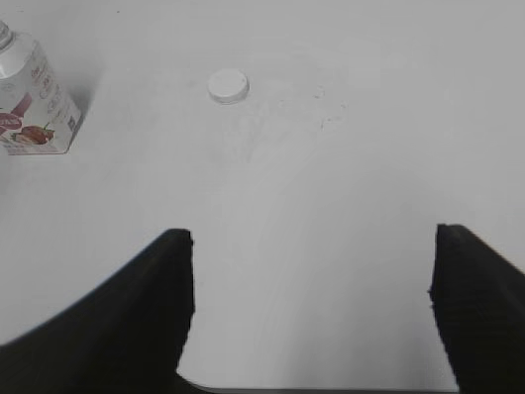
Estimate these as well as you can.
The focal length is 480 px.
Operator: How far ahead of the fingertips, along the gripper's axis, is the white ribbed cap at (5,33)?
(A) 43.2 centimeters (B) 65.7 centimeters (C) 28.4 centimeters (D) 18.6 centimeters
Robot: (C) 28.4 centimeters
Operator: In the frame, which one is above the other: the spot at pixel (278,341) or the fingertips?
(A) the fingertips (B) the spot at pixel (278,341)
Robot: (A) the fingertips
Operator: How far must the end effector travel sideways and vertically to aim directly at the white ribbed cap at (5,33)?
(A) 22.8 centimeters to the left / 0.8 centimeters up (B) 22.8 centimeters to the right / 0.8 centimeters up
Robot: (A) 22.8 centimeters to the left / 0.8 centimeters up
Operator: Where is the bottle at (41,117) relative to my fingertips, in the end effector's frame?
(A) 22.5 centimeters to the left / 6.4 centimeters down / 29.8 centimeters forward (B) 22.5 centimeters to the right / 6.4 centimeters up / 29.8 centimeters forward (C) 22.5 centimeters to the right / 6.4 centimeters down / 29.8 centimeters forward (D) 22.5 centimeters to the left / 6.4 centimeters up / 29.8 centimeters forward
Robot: (A) 22.5 centimeters to the left / 6.4 centimeters down / 29.8 centimeters forward
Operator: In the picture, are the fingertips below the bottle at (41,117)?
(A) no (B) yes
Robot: (B) yes
